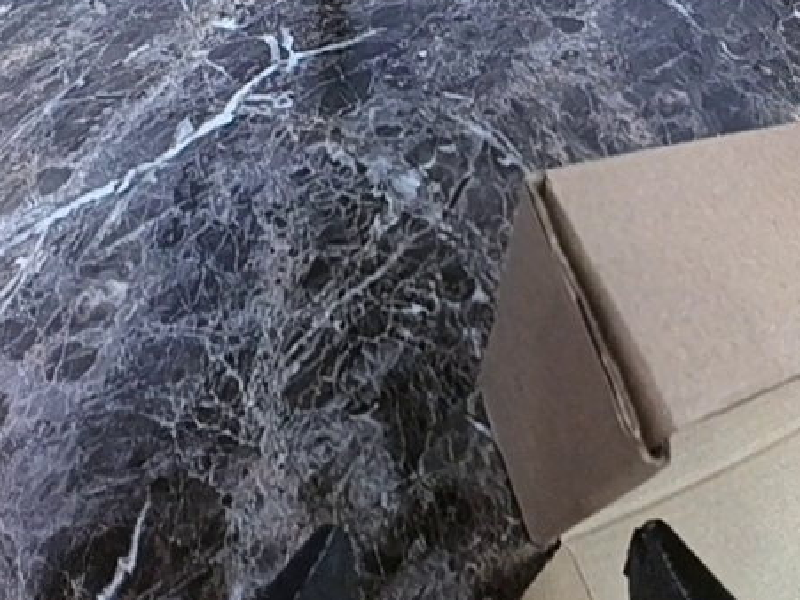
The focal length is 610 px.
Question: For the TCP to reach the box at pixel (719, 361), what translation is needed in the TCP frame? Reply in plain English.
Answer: Getting the fingertips onto the box at pixel (719, 361) requires moving 1.2 in to the right, 1.4 in up and 0.2 in forward.

